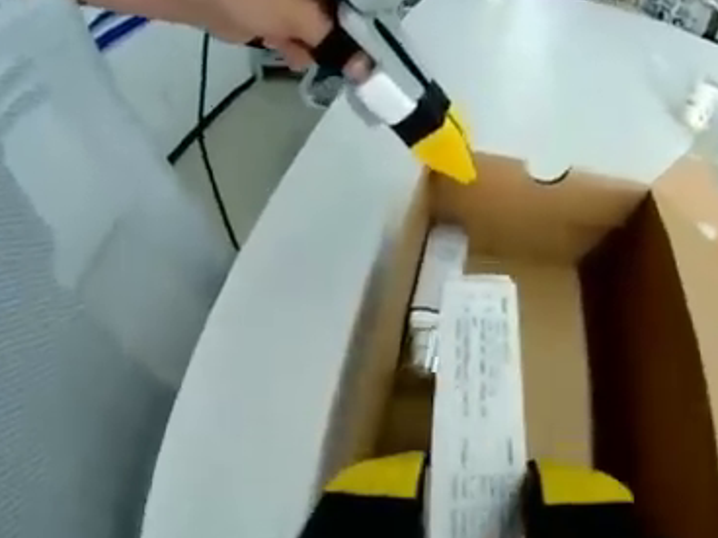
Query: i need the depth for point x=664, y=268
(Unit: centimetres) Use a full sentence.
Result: Point x=664, y=268 has a depth from the camera of 19 cm.
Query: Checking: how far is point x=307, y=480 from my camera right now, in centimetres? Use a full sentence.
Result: Looking through the camera, point x=307, y=480 is about 21 cm away.
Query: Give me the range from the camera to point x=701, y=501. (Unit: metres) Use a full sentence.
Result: The estimated depth of point x=701, y=501 from the camera is 0.11 m.
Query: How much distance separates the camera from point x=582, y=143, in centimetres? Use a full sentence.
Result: Measured from the camera, point x=582, y=143 is 41 cm away.
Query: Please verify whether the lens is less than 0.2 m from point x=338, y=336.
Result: Nope
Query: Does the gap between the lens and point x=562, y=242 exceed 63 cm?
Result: Nope
